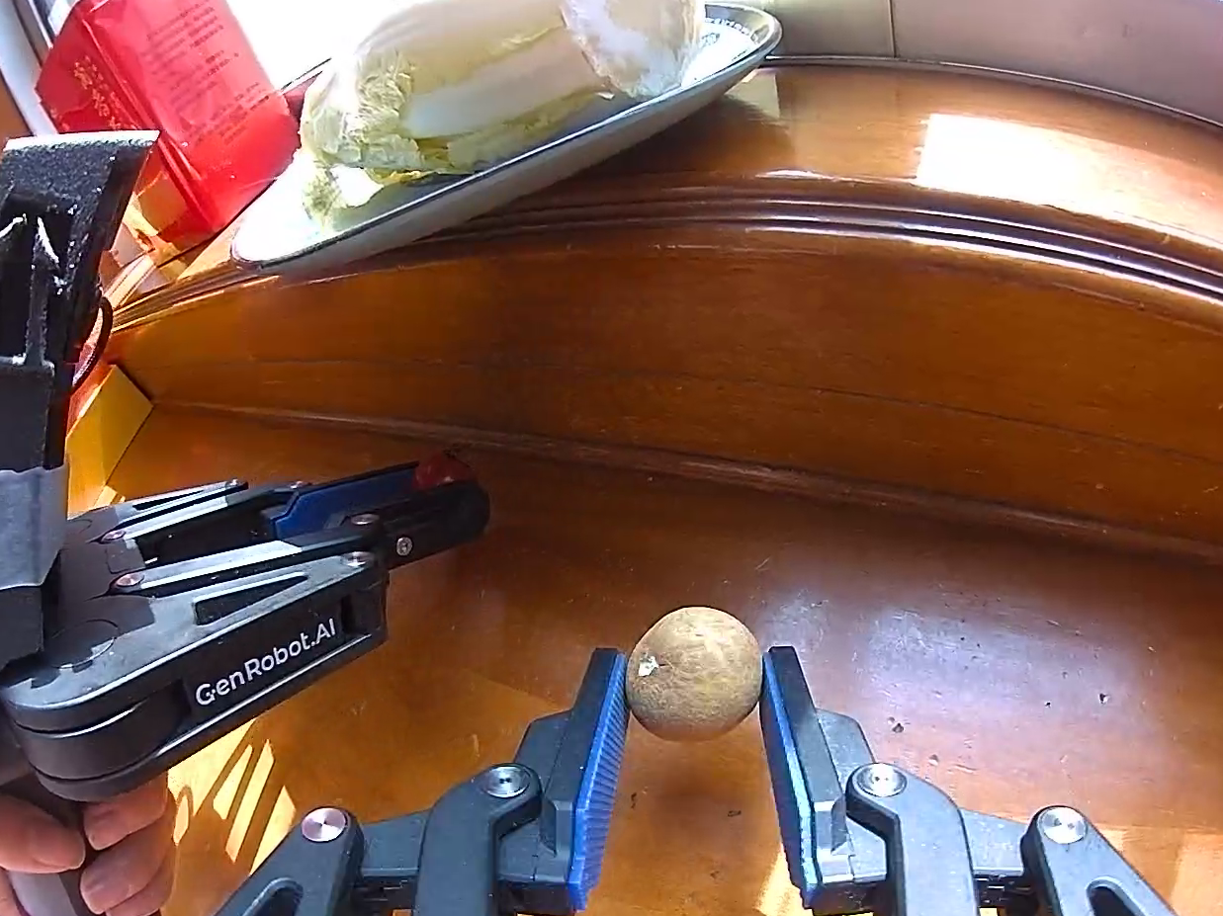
<question>How far is the round brown fruit near (694,674) from where the picture was taken?</question>
<answer>approximately 10.7 cm</answer>
<question>What's the actual width across the round brown fruit near (694,674)?</question>
<answer>approximately 2.6 cm</answer>
